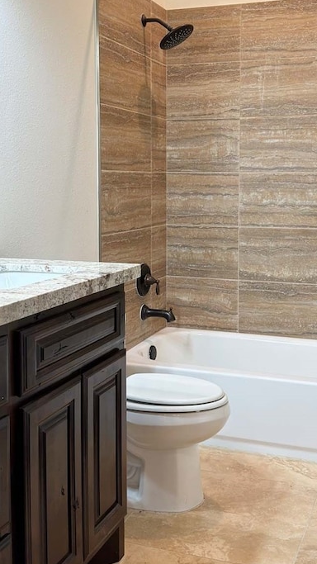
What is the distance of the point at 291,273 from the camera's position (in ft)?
11.1

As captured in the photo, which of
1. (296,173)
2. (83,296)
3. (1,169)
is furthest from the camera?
(296,173)

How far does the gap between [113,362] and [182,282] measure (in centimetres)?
178

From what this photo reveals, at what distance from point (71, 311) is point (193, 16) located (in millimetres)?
2356

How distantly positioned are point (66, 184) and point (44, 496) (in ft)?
4.38

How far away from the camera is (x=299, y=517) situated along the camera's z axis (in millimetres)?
2344

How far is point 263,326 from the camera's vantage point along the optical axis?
3474 millimetres

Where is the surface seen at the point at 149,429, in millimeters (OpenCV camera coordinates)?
(-28, 510, 2285)

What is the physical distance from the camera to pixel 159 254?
11.6 ft

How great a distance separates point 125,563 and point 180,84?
2.40 m

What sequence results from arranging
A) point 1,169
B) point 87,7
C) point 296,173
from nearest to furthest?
point 1,169 < point 87,7 < point 296,173

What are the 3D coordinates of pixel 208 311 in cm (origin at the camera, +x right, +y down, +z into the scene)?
(28, 16, 360)

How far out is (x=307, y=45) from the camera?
125 inches

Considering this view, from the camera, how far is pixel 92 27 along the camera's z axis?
8.79 feet

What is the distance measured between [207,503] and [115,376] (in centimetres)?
84

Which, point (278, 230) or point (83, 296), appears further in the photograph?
point (278, 230)

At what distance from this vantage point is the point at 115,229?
9.74 feet

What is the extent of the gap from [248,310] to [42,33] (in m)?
1.84

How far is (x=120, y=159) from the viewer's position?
2974mm

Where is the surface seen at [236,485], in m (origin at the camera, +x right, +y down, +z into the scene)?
(0.31, 0.80, 2.60)

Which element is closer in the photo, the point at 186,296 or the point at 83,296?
the point at 83,296

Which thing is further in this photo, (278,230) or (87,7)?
(278,230)

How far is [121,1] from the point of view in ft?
9.52
